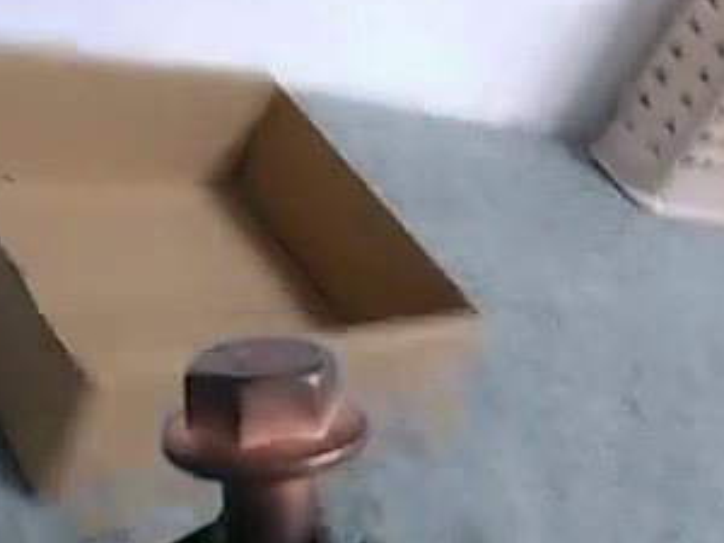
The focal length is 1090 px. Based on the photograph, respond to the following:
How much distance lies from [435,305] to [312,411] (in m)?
0.27

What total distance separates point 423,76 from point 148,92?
0.21m

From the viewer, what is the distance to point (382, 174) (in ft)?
1.69

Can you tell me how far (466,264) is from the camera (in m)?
0.48

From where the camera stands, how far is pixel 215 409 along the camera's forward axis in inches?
4.25

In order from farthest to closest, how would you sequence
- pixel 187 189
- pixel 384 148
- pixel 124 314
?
1. pixel 384 148
2. pixel 187 189
3. pixel 124 314

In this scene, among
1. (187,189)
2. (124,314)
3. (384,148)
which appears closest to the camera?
(124,314)

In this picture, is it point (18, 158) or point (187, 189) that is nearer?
point (18, 158)

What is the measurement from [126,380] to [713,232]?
446mm

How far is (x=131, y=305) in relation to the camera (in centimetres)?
36.3

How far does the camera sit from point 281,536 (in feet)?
0.36

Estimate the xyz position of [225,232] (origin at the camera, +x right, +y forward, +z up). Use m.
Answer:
(-0.053, 0.423, 0.015)

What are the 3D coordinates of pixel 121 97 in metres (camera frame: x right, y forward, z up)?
(-0.087, 0.399, 0.062)

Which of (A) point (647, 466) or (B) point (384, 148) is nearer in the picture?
(A) point (647, 466)

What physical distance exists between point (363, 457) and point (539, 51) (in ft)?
1.05

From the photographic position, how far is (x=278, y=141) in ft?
1.45

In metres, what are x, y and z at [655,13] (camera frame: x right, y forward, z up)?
(0.158, 0.621, 0.138)

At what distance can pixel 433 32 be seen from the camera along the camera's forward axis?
0.57 meters

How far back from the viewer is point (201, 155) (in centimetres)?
44.0

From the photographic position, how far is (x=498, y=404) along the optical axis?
0.41 m

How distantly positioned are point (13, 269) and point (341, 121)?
28.6 centimetres

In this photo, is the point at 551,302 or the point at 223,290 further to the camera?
the point at 551,302

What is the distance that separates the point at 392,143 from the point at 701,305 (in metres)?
0.17
